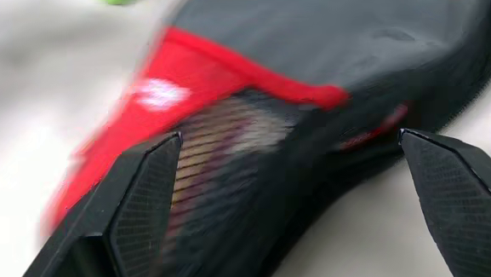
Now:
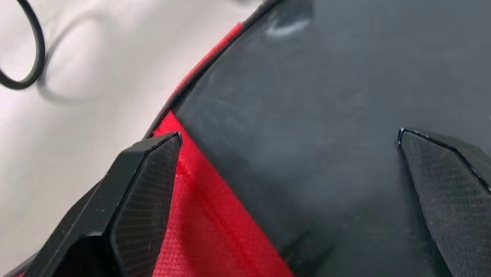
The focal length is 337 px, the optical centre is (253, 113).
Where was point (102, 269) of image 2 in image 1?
on the gripper
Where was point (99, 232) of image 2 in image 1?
on the gripper
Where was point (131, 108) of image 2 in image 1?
out of view
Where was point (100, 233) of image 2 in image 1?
on the gripper
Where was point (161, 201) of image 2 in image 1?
on the gripper
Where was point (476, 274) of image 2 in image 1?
on the gripper
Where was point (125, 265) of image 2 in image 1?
on the gripper
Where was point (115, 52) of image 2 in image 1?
out of view
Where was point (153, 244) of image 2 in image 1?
on the gripper
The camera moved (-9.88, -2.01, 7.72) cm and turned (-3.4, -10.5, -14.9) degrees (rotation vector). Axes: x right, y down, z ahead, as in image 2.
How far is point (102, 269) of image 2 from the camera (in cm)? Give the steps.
Match in image 1: it moves with the camera, so can't triangulate
Depth by eye ≈ 6.2 cm
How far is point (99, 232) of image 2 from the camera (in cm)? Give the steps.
Match in image 1: it moves with the camera, so can't triangulate
Depth by eye ≈ 5.9 cm
